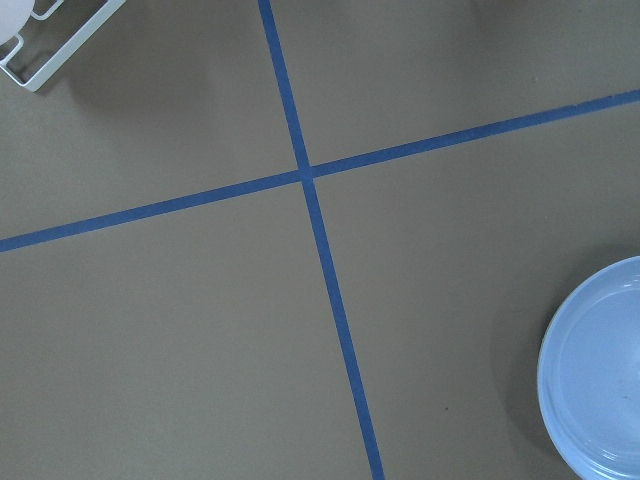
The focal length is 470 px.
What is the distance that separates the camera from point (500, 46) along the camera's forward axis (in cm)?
39.0

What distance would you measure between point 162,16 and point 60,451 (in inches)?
14.61

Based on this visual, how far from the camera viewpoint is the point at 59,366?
0.384m

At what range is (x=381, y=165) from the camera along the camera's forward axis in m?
0.388

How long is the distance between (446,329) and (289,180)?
0.181 meters

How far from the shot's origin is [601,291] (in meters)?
0.385

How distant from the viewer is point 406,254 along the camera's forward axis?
1.274ft

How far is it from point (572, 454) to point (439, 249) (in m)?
0.200

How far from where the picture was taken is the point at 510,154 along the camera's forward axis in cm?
39.0

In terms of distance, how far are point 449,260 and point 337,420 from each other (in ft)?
0.533

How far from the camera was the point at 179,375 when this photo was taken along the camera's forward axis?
38.5cm

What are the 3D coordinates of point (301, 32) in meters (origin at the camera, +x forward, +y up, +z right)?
(0.388, 0.176, -0.016)

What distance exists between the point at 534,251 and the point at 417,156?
0.415 feet

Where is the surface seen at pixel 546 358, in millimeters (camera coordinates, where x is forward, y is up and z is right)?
(385, -96, 187)

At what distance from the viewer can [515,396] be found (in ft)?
1.278

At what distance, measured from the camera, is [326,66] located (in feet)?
1.274

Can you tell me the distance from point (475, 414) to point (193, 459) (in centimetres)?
23.8

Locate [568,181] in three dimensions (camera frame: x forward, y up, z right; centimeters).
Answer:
(39.1, 5.2, 20.8)
